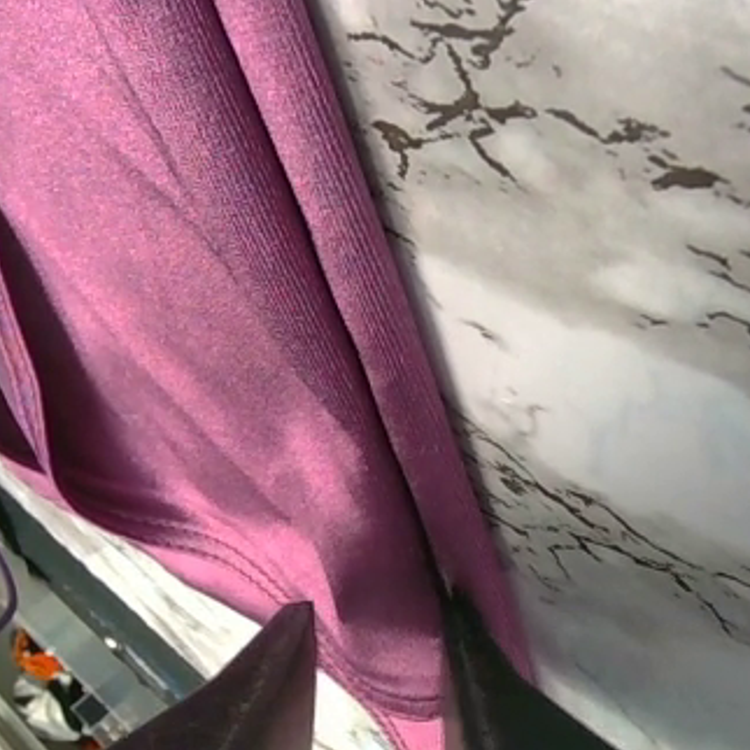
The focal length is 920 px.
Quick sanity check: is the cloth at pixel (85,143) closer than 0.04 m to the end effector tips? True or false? False.
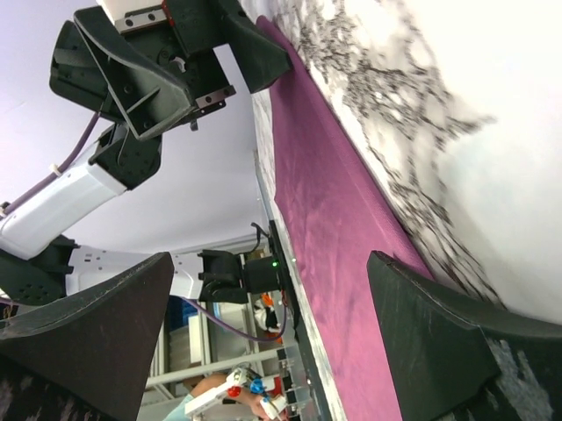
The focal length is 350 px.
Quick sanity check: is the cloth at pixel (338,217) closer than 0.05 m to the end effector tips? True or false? False.
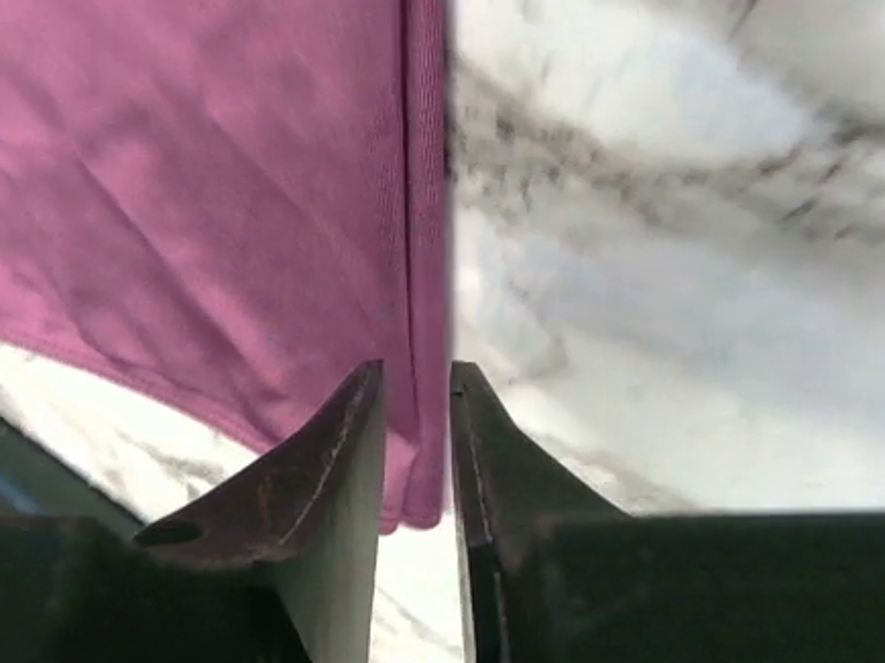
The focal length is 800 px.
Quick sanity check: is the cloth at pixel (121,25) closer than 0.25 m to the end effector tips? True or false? True.
